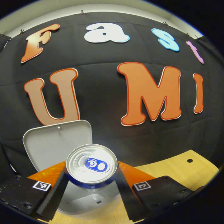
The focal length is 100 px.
Please tell me the depth of the raised lid near (53, 143) as seen from the camera. (in millimeters) A rough figure will do. Just the number.
216

Please tell me the depth of the blue pop can near (91, 164) as seen from the camera. (in millimeters) A rough figure will do. Just the number.
99

Please tell me the depth of the point at (89, 178) as seen from the camera. (in millimeters) A rough figure will do. Just the number.
85

